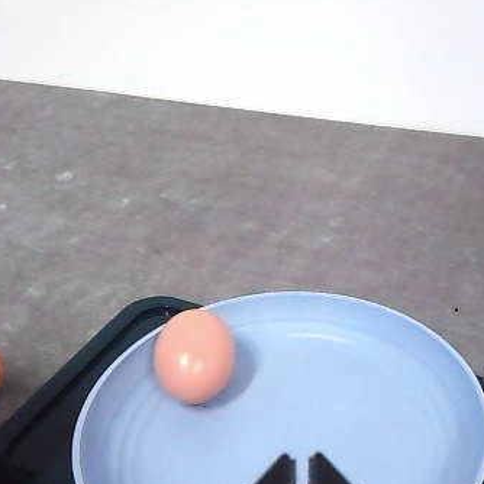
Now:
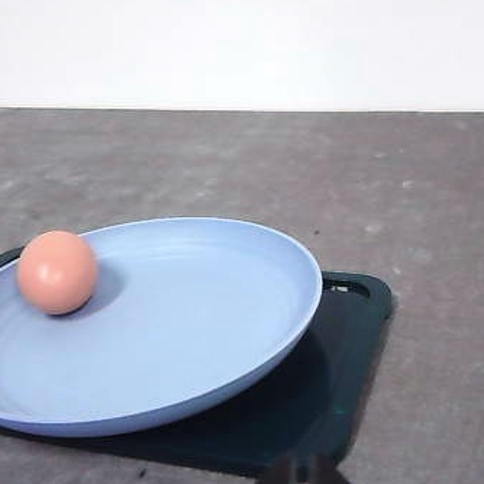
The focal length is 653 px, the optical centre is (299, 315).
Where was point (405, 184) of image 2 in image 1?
out of view
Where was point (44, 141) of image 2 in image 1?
[156, 145]
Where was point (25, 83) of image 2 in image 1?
[136, 71]
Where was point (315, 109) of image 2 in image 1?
[441, 130]
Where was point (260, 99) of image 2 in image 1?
[382, 113]
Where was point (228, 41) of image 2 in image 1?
[357, 50]
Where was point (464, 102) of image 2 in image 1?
out of view
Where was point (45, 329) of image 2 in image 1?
[182, 420]
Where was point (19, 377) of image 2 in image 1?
out of view
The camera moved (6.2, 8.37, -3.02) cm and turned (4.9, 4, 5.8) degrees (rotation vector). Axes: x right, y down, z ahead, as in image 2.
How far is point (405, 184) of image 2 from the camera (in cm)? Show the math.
In image 1: out of view, so can't triangulate
Estimated depth ~ 53.1 cm
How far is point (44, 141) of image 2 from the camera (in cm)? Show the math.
In image 1: (156, 145)
Lens distortion: small
Corrected for the turn = (156, 145) rotated by (-4.9, -4, -5.8) degrees = (97, 218)
Parallax in y = 218 - 141 = 77 px
Pixels from centre = 218 - 315 = -97 px
Depth = (focal length * move down - pixels from centre * move ahead) / parallax = (653 * 8.37 - (-97) * (-3.02)) / 77 = (5465.61 - 292.94) / 77 = 5172.67 / 77 = 67.2 cm
